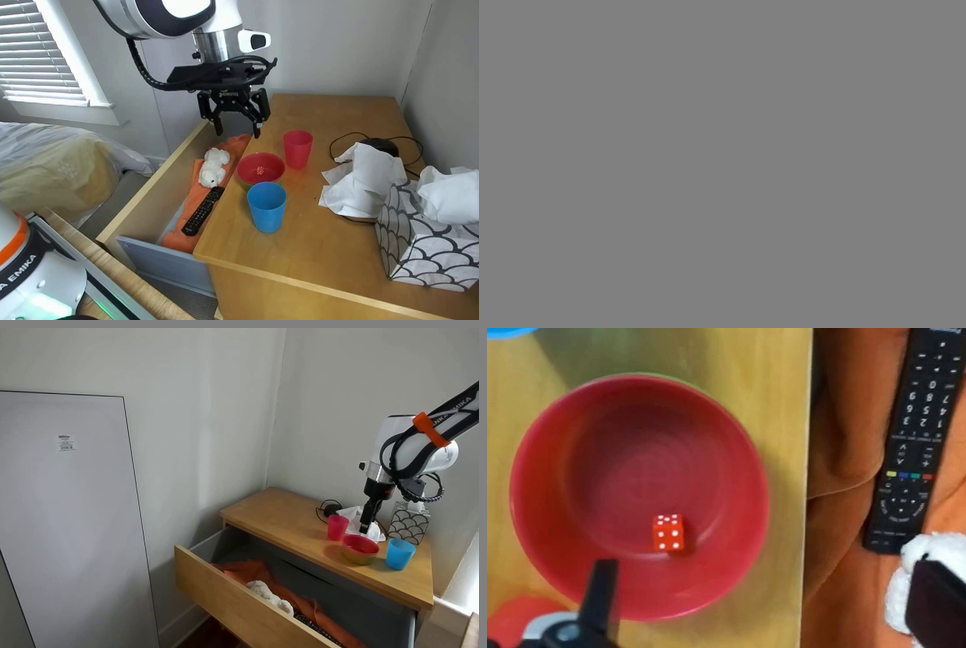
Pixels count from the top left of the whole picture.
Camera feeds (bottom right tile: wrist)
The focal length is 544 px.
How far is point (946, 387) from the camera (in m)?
0.45
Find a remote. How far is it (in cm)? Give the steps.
Pixel: (921, 429)
Edge pixels: (889, 425), (946, 438)
Size in the image = sqrt((946 - 889)**2 + (438 - 425)**2) = 58 px
Real size ~ 5.2 cm
Depth = focal length * real size / size in the image = 544 * 5.2 / 58 = 48.8 cm
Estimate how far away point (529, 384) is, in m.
0.28
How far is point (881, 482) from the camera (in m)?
0.48
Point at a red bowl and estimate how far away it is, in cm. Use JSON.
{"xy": [699, 585], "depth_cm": 27.6}
